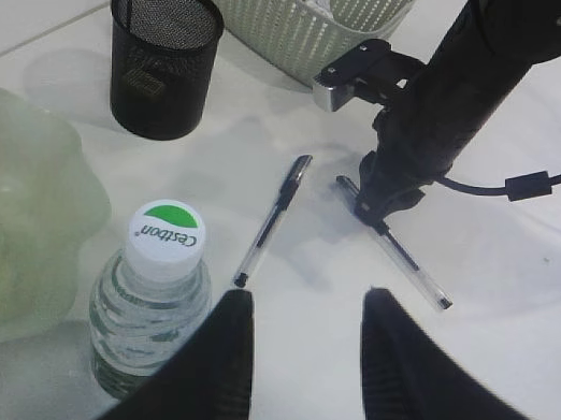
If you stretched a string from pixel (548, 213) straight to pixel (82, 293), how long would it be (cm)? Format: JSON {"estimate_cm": 46.5}
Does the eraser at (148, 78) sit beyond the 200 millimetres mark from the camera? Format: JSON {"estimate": true}
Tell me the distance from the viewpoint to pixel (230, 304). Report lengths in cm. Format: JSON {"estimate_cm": 10.9}
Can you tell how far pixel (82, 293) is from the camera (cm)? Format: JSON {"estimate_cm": 37.6}
